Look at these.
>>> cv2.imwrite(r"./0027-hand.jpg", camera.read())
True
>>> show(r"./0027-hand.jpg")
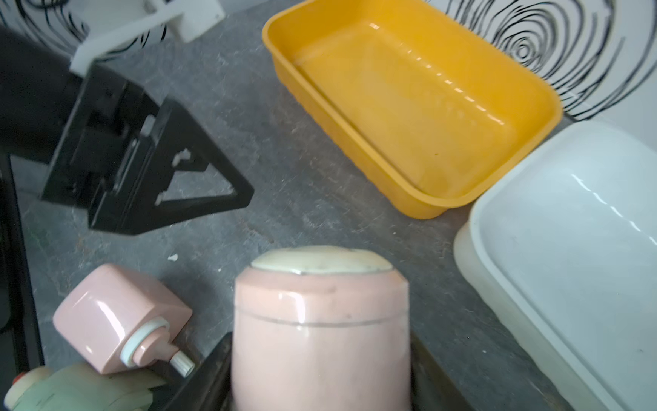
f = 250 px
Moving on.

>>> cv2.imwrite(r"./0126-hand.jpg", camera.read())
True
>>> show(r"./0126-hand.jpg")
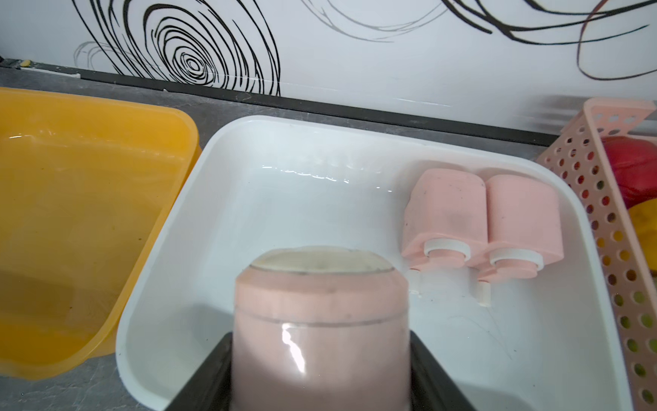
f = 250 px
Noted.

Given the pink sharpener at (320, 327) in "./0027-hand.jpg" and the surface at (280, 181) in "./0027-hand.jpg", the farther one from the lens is the surface at (280, 181) in "./0027-hand.jpg".
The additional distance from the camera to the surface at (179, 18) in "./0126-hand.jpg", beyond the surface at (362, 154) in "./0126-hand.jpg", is 65 millimeters.
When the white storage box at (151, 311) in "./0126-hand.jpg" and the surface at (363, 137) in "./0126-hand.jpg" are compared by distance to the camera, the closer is the white storage box at (151, 311) in "./0126-hand.jpg".
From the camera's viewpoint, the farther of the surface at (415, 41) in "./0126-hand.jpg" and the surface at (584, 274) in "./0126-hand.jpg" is the surface at (415, 41) in "./0126-hand.jpg".
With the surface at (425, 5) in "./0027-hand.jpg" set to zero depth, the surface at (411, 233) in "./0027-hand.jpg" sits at -75 millimeters.
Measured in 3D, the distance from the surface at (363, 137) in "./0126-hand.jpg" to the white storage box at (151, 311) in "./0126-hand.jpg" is 242 millimeters.
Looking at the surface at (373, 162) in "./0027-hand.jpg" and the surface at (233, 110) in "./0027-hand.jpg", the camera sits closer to the surface at (373, 162) in "./0027-hand.jpg".
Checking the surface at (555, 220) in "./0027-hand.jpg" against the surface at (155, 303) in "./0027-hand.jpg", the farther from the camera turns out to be the surface at (555, 220) in "./0027-hand.jpg".
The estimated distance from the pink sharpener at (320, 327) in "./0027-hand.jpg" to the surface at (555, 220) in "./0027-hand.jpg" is 378 millimeters.
